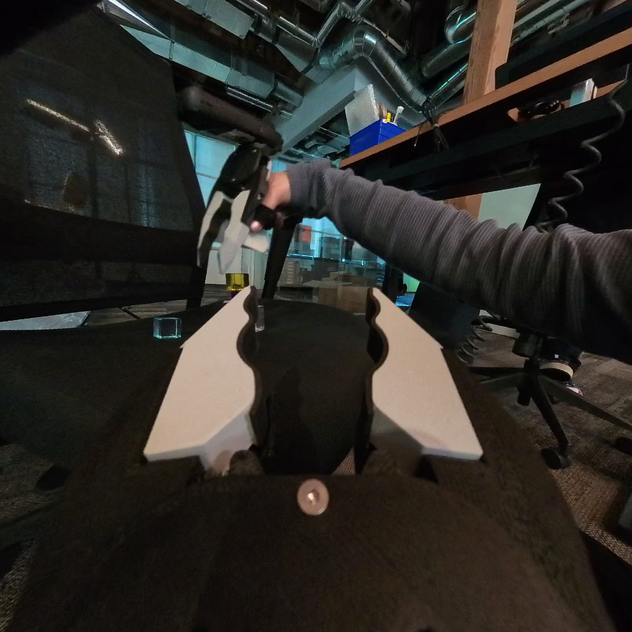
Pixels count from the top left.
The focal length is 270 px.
The depth of the point at (517, 166) exceeds that of the sleeve at (444, 246) by 61.7 centimetres.
The point at (314, 333) appears at a camera distance of 41.4 centimetres.
The point at (307, 103) lies at roughly 357.5 centimetres from the camera.
The depth at the point at (32, 614) is 4.0 centimetres.
Looking at the point at (145, 115) and the point at (366, 625), the camera sits closer to the point at (366, 625).
The distance between the lens and the point at (421, 86) is 292.4 centimetres.
The segment joining the point at (32, 614) and the sleeve at (444, 246) has a length of 36.7 centimetres.
